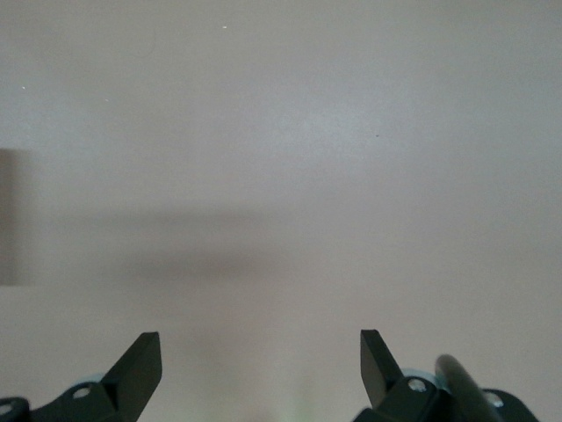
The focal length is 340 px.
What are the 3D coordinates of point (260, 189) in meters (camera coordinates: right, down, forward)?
(-0.042, -0.042, 0.621)

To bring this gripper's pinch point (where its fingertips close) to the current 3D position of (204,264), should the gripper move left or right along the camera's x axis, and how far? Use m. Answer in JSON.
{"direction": "left", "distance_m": 0.138}

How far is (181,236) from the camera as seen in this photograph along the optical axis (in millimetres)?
630

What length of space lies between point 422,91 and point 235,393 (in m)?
0.674

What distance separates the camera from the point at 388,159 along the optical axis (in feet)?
2.024

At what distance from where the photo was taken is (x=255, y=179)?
61.8cm

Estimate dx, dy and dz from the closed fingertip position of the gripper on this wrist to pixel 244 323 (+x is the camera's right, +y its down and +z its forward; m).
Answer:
(-0.064, 0.154, 0.491)

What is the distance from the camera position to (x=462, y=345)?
0.668 metres

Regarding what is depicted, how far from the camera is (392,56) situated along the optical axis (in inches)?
23.31

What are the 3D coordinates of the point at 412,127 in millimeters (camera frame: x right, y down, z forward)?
(232, -152, 610)

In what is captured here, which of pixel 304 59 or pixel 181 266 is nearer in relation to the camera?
pixel 304 59

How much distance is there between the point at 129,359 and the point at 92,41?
63.5 cm

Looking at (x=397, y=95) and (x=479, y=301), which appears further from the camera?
(x=479, y=301)

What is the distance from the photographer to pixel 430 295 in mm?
654

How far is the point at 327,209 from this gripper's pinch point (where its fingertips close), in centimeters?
47.8

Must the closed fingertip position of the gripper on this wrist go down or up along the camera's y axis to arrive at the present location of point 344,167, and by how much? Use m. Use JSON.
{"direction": "up", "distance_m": 0.141}

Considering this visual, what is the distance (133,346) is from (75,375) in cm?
68.7

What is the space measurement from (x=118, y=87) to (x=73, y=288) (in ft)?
1.258

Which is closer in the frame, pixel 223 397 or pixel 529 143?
pixel 529 143

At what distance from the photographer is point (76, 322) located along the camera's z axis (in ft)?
2.127

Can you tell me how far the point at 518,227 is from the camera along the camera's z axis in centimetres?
63.7

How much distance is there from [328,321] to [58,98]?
2.094 feet

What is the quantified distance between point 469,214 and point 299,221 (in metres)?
0.318

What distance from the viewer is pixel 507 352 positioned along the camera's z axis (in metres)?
0.672

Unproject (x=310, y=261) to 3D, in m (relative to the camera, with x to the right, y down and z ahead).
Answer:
(0.051, 0.092, 0.641)
